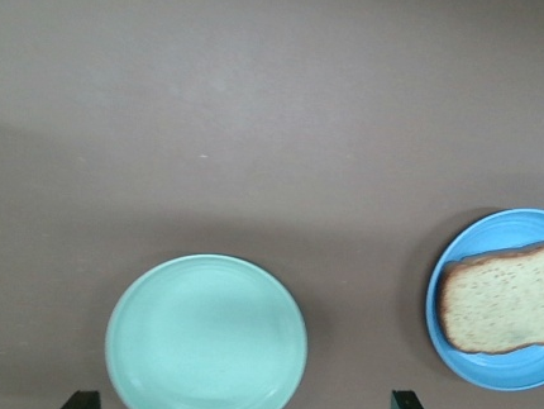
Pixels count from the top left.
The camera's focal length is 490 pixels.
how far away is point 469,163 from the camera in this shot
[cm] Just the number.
51.5
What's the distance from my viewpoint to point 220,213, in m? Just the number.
0.504
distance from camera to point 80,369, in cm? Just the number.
51.2
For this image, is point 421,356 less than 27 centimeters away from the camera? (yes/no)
no
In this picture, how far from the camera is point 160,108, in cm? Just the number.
48.9
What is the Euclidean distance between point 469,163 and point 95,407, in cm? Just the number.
46.4
